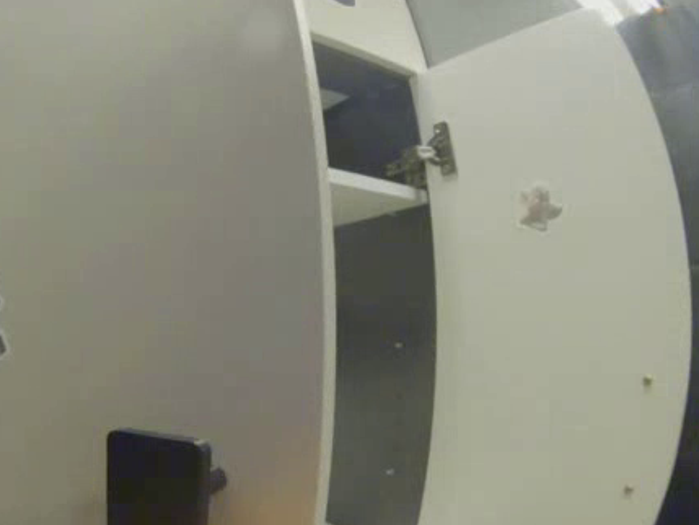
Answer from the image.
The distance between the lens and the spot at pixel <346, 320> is 50.2 cm.
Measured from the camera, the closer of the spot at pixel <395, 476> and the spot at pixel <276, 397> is the spot at pixel <276, 397>.
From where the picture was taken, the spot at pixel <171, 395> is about 13.5 cm away.
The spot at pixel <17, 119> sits 14.9 cm from the camera.
